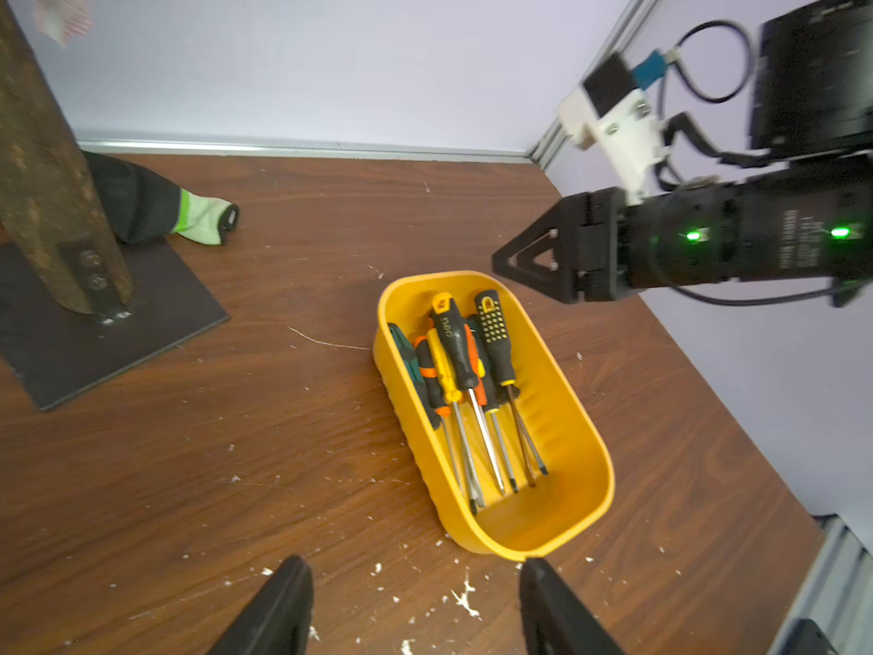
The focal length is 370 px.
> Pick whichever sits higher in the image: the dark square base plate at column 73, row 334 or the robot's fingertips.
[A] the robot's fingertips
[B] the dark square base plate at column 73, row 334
B
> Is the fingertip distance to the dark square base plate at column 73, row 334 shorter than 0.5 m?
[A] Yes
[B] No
A
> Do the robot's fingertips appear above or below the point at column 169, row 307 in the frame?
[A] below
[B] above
A
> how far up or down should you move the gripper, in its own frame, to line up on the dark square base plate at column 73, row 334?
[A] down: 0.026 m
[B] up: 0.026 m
A
